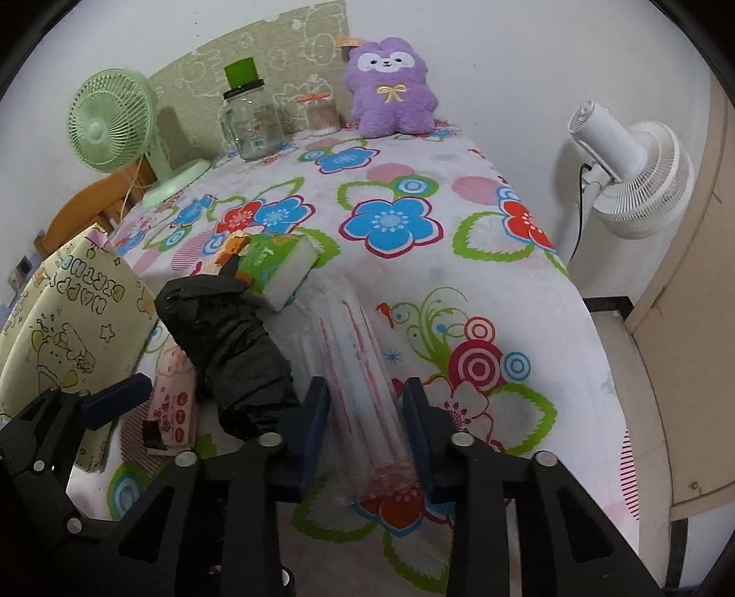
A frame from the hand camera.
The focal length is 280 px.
Along the viewing direction, how far away is the point at <465, 275>? Measure in cm.

17.0 cm

distance from camera to the point at <248, 280>? Measure in cm.

16.2 cm

How much larger is the depth of the point at <278, 258> than that of the point at <262, 443>? Measure in cm.

9.5 cm

please estimate depth for the point at <361, 544>
Measure in cm.

8.9 cm

Is it the point at <427, 184> or the point at <379, 509> that's closer to the camera?

the point at <379, 509>

Compute the norm of the vector from the point at <427, 184> to the point at <379, 509>. Measure in cm.

26.5 cm

